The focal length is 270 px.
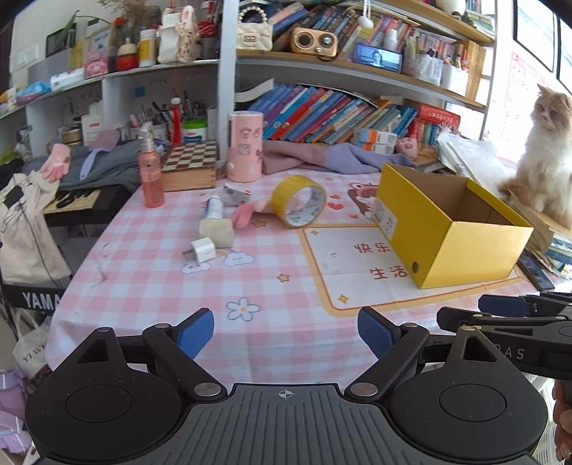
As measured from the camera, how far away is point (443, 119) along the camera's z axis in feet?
2.694

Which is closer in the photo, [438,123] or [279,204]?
[279,204]

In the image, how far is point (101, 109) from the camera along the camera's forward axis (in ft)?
2.184

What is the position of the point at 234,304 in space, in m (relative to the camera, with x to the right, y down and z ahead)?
(-0.063, 0.069, 0.309)

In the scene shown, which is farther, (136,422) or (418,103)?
(418,103)

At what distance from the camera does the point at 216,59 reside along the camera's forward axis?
601mm

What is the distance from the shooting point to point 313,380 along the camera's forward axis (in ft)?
1.173

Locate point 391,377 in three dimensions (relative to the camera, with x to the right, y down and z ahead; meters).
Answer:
(0.029, 0.036, 0.063)

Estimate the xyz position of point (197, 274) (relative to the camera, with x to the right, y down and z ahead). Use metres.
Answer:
(-0.122, 0.037, 0.345)

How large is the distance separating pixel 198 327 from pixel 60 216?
0.594 meters

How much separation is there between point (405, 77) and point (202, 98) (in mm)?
707

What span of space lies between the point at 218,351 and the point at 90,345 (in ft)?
0.762

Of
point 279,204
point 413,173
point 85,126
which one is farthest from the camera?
point 85,126

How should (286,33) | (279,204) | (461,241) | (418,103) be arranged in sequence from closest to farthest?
(461,241) < (279,204) < (286,33) < (418,103)

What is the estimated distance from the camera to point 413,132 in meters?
0.824

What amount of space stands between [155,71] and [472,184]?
1017 millimetres

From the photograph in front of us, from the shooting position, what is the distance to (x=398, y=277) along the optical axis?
374 mm

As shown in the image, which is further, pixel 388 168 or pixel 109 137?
pixel 109 137

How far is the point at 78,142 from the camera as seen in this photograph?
723mm

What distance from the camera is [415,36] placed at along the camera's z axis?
60.9 centimetres

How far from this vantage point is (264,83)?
66.4cm

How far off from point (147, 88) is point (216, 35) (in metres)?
0.377

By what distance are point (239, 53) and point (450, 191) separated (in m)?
0.638
